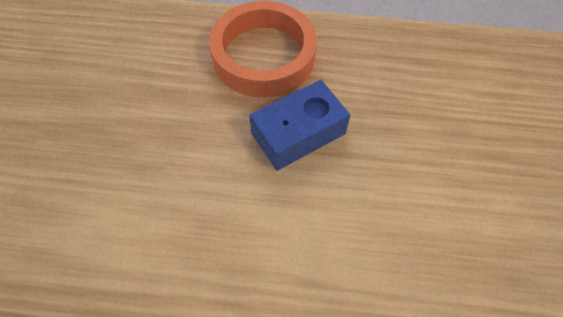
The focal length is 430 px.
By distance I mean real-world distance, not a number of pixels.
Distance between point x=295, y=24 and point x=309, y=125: 123 mm
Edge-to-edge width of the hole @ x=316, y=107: 21 mm
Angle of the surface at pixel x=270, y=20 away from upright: 0 degrees
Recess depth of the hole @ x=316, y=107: 8 mm
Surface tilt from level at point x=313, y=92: 0 degrees
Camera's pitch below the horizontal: 61 degrees
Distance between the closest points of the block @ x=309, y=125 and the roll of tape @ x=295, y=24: 21 mm
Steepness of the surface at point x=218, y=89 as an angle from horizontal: 0 degrees
